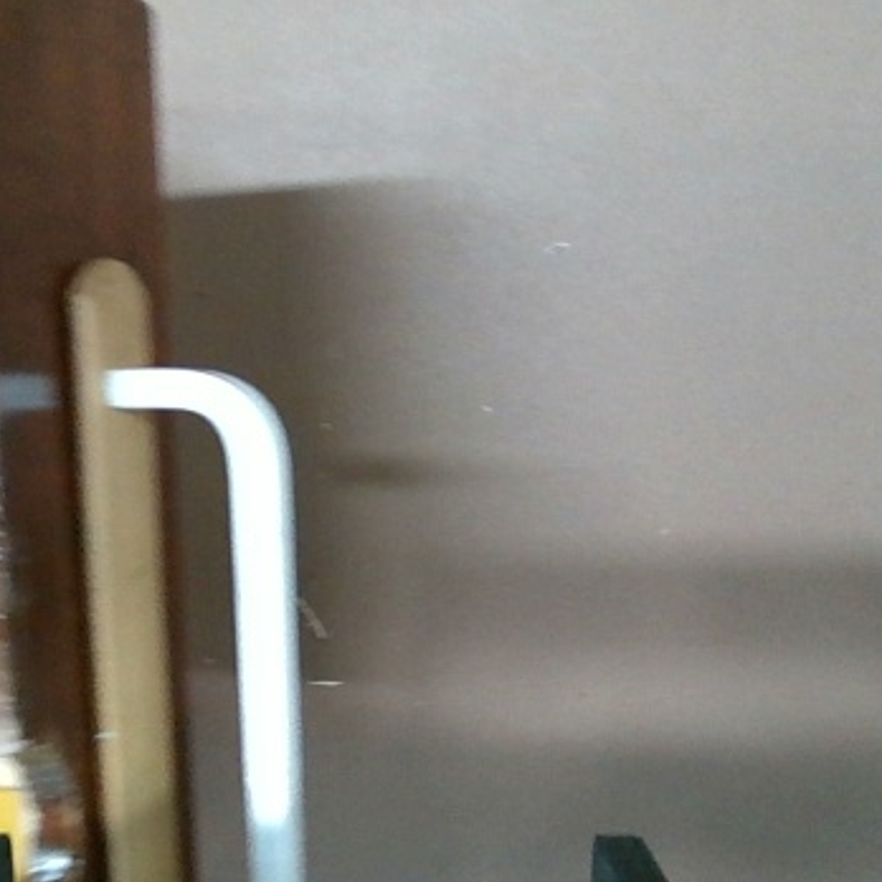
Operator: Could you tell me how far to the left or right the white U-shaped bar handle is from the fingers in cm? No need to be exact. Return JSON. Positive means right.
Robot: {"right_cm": -1}
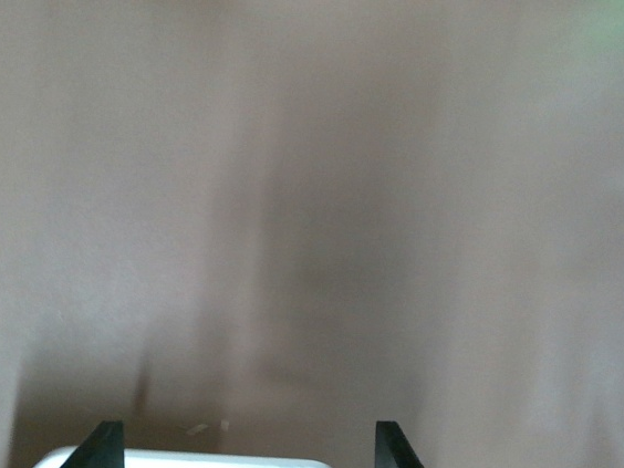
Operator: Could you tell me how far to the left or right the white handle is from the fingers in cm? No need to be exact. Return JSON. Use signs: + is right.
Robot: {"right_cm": -7}
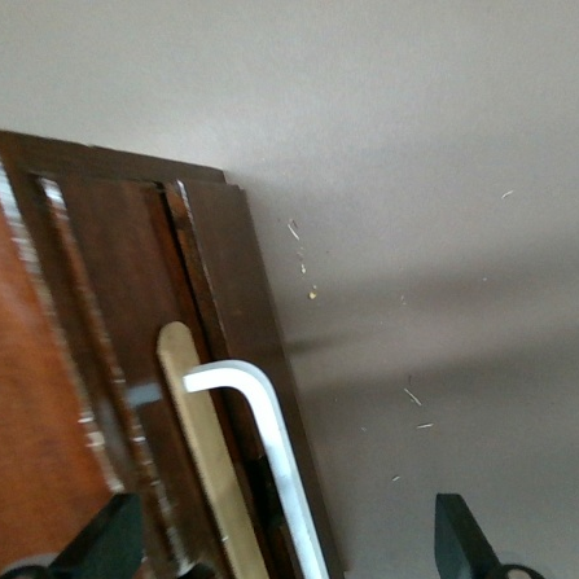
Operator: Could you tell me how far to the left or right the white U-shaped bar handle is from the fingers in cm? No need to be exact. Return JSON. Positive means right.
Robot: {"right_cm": -2}
